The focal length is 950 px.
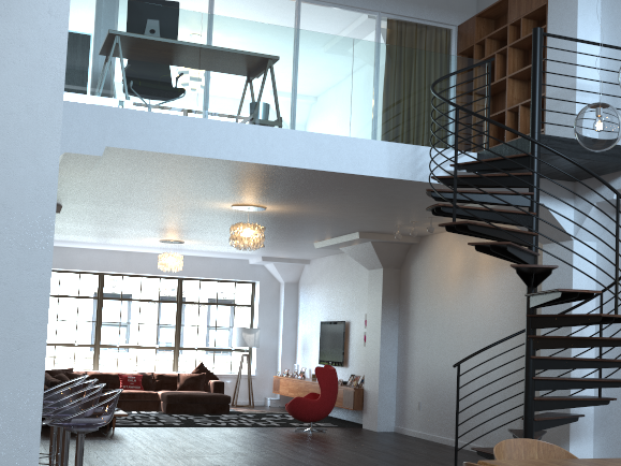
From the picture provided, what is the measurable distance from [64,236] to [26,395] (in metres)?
14.0

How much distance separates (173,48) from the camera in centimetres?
884

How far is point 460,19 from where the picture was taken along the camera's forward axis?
13130 mm

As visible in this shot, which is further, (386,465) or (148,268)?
(148,268)

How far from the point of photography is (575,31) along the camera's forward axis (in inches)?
406

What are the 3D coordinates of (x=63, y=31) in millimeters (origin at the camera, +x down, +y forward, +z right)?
(-680, 3317, -831)

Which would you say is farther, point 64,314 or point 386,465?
point 64,314

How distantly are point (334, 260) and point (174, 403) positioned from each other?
3.91 metres

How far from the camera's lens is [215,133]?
348 inches

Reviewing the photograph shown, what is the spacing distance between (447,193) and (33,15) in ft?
19.2

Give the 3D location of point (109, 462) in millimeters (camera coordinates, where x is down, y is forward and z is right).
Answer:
(2442, 10283, -2128)

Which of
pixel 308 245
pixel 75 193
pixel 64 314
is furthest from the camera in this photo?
pixel 64 314

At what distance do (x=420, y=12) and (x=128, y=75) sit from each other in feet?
18.1

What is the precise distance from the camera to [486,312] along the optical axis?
12274mm

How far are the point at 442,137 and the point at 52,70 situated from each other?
22.2ft

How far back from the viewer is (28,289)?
320cm

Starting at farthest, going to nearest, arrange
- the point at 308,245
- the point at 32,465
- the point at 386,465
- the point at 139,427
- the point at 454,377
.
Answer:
the point at 308,245 → the point at 139,427 → the point at 454,377 → the point at 386,465 → the point at 32,465

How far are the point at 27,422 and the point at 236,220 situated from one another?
10.3 meters

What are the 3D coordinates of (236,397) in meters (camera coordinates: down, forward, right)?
(3.28, 19.02, -1.46)

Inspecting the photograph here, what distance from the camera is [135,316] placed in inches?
764

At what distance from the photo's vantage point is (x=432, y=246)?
14.0m

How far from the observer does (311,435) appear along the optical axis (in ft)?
45.2

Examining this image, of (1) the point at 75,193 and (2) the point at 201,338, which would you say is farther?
(2) the point at 201,338
